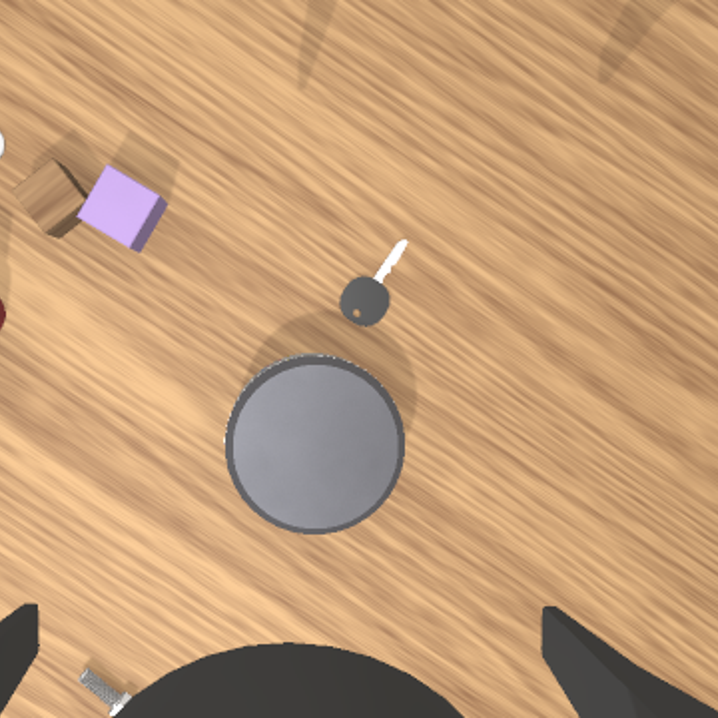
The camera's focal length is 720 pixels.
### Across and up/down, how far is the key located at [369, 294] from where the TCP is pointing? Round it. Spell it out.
Right four centimetres, up seven centimetres

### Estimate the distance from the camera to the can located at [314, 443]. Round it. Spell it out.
Thirty-three centimetres

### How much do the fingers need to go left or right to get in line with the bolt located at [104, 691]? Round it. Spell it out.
Left nine centimetres

